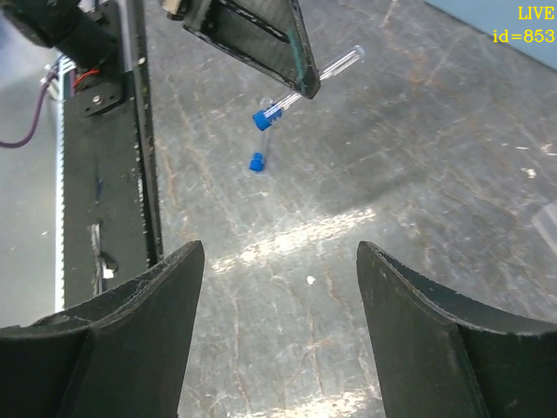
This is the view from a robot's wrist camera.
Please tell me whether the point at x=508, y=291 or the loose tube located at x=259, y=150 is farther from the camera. the loose tube located at x=259, y=150
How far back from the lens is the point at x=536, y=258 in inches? roughly 10.8 inches
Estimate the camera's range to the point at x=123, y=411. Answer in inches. roughly 3.0 inches
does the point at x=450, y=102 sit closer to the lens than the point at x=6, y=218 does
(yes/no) yes
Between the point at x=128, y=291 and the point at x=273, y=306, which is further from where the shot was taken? the point at x=273, y=306
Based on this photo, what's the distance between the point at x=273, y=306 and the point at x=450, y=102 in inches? roughly 9.7 inches
